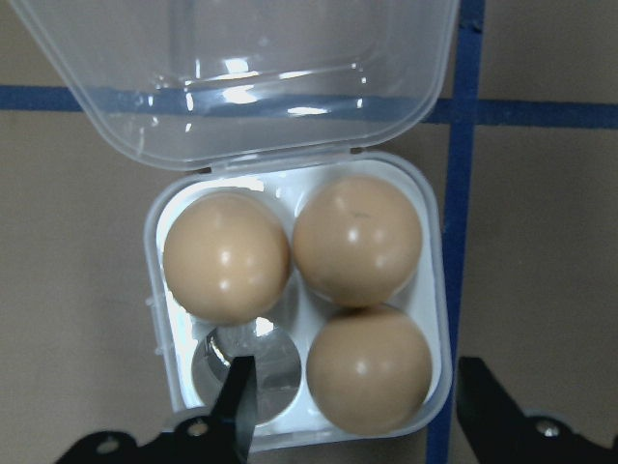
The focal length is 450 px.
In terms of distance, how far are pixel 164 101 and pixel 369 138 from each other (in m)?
0.08

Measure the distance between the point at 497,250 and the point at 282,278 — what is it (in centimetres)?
10.0

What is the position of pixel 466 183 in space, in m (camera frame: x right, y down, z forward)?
(0.064, -0.020, 0.186)

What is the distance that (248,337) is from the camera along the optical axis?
17.2 centimetres

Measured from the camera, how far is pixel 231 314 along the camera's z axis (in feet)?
0.45

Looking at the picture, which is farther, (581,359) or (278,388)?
(581,359)

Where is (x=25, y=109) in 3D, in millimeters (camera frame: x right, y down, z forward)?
(-118, -50, 183)

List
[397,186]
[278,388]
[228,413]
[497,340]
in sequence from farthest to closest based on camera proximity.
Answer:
[497,340] > [278,388] > [397,186] > [228,413]

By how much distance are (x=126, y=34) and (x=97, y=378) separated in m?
0.15

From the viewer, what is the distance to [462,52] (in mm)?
179

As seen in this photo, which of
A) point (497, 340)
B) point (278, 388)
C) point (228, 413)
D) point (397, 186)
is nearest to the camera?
point (228, 413)

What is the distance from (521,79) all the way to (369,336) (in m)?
0.12

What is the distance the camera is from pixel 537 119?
0.18m

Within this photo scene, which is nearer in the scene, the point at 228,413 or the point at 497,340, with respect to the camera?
the point at 228,413

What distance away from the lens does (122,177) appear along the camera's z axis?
18.6 cm

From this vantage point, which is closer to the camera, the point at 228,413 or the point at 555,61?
the point at 228,413

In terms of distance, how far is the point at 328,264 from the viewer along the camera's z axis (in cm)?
13.2

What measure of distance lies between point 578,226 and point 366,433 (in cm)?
12.4

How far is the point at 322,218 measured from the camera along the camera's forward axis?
0.13 meters

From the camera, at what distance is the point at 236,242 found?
0.14 metres

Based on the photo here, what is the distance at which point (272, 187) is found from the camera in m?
0.15

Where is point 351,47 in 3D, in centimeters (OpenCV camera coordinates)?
(1.5, -7.3, 17.7)

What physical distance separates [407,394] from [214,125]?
4.89 inches
